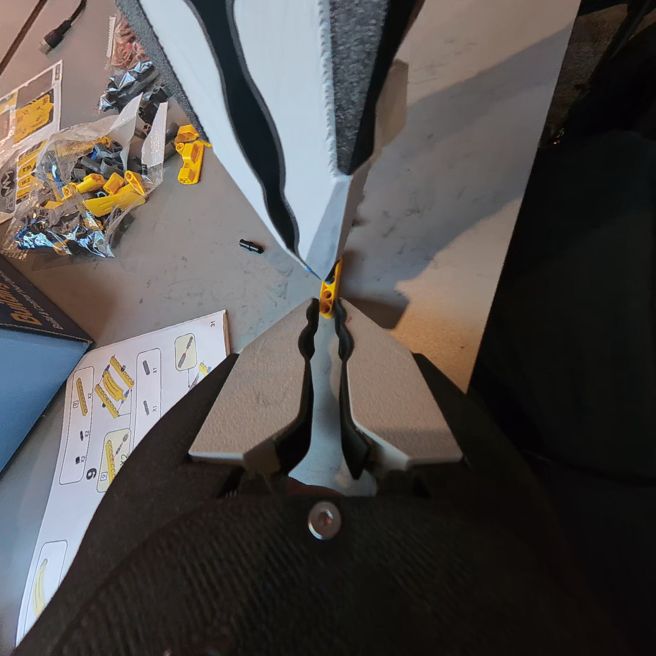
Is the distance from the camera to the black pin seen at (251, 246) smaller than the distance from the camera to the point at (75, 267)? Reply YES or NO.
YES
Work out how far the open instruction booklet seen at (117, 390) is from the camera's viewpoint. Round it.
In this image, the depth of the open instruction booklet seen at (117, 390) is roughly 18 cm.
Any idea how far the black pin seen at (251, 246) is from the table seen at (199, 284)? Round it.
The table seen at (199, 284) lies at a distance from the black pin seen at (251, 246) of about 5 cm.
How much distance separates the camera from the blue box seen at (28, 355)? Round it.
The depth at the blue box seen at (28, 355) is 16 cm.
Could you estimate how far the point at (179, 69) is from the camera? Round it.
The distance between the lens and the point at (179, 69) is 8 cm.
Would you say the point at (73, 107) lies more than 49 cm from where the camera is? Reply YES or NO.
NO
